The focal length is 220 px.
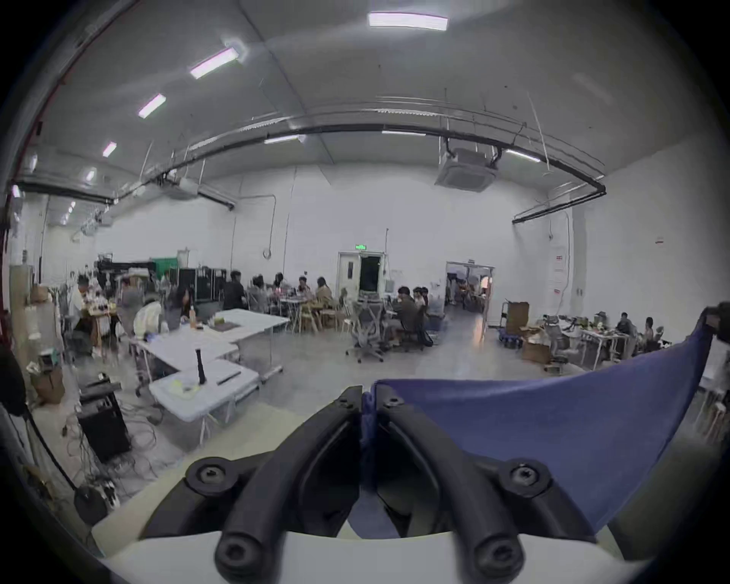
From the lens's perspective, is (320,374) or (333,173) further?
(333,173)

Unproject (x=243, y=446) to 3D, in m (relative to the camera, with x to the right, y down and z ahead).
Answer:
(-0.638, 0.812, 0.831)

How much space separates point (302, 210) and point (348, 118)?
3702 millimetres

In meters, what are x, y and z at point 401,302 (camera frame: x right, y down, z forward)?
(0.707, 0.192, 4.159)

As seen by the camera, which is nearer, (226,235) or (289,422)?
(289,422)

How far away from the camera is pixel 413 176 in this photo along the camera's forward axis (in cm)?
655.3

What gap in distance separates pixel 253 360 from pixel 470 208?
7.388 meters

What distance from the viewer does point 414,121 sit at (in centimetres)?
398.9

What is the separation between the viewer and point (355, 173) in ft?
22.188

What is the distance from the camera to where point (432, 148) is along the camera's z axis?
5253 millimetres

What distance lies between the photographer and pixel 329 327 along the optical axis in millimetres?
5404

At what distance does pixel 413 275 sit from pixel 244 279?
6193mm

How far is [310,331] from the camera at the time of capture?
16.359ft

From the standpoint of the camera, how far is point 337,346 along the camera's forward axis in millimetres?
4122

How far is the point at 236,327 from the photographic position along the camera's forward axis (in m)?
2.047

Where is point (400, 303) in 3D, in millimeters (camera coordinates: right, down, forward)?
(683, 213, 4153)

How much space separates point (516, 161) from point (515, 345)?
17.438 feet

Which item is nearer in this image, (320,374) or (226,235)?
(320,374)

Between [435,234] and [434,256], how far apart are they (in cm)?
75.3

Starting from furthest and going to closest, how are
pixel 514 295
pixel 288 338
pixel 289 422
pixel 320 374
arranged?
pixel 514 295 → pixel 288 338 → pixel 320 374 → pixel 289 422

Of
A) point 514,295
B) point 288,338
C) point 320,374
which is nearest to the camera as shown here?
point 320,374

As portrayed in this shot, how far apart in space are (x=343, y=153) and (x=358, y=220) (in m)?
2.361

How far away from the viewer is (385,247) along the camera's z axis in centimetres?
684.7
